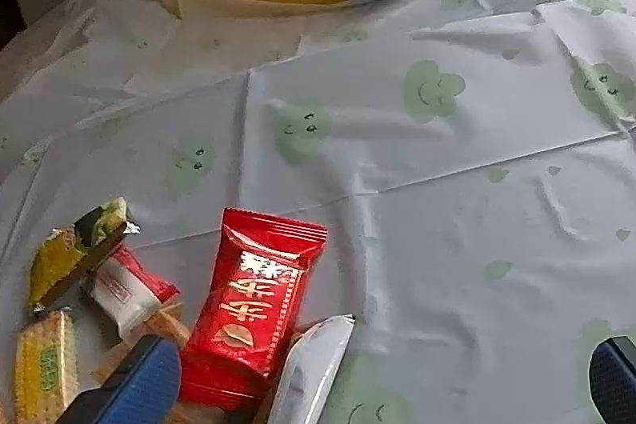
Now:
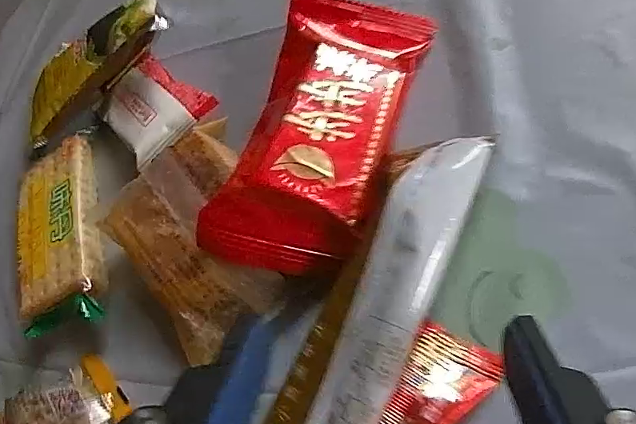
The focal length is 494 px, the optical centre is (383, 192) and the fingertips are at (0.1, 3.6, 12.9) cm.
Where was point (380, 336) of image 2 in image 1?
out of view
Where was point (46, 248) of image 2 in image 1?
[38, 394]
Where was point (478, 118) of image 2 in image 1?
[354, 299]
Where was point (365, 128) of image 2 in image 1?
[274, 311]
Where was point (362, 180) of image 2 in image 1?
[272, 347]
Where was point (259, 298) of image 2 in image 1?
out of view
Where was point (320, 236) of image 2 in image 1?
[245, 384]
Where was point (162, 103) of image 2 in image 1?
[135, 287]
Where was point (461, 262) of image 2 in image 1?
[340, 399]
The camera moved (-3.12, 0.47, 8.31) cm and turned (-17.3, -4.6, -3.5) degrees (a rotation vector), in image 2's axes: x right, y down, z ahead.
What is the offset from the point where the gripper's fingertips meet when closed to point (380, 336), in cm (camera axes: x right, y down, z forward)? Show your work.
In image 1: out of view, so can't triangulate
Depth by eye ≈ 13.9 cm
Right of the camera = (x - centre x) · depth / focal length = (380 - 383) · 13.9 / 494 = -0.1 cm
Down from the camera = (y - centre y) · depth / focal length = (336 - 192) · 13.9 / 494 = 4.1 cm
From the fingertips = (right, down, depth) - fingertips = (-0.1, 4.1, 13.9) - (0.1, 3.6, 12.9) = (-0.2, 0.5, 1.0) cm
Between the fingers? maybe
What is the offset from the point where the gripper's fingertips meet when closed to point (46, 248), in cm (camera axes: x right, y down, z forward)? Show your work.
In image 1: (38, 394)
Lens distortion: too large to triangulate
Depth by eye ≈ 18.6 cm
Right of the camera ≈ -15.4 cm
Down from the camera ≈ 2.5 cm
From the fingertips = (right, down, depth) - fingertips = (-15.4, 2.5, 18.6) - (0.1, 3.6, 12.9) = (-15.5, -1.1, 5.7) cm
Between the fingers? no
